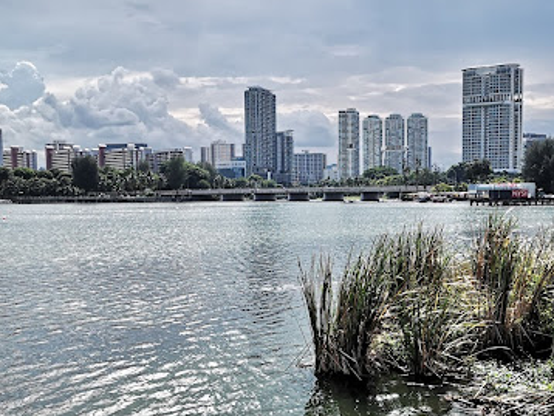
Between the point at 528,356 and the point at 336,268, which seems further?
the point at 336,268

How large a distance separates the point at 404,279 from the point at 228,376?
359cm

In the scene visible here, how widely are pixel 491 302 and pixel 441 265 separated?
51.8 inches

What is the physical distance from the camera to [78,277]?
23711mm

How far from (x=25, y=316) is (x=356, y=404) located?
1045 centimetres

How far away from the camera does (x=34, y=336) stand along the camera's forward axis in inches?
545

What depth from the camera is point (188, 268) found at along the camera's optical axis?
1034 inches

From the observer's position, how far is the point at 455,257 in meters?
13.5

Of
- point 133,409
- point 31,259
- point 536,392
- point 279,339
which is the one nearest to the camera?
point 536,392

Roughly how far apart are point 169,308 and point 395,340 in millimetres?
8424

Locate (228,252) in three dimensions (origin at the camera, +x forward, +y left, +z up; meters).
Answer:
(32.85, 2.50, -2.41)

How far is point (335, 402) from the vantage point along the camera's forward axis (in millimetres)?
8908

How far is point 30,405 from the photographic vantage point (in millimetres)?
9258

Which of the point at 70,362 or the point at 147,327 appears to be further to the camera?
the point at 147,327

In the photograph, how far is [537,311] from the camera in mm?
11072

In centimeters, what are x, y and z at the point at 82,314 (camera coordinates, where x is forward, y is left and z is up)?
(1624, 492, -276)

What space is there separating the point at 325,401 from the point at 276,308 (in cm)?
763

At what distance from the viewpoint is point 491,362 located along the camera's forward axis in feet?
32.9

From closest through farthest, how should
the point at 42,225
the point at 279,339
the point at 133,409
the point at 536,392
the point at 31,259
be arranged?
the point at 536,392 → the point at 133,409 → the point at 279,339 → the point at 31,259 → the point at 42,225

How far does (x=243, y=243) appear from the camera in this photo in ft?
129

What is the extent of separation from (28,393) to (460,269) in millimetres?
8080

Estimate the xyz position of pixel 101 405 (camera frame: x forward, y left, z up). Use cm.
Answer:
(916, 255, -291)

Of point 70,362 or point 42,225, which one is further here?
point 42,225
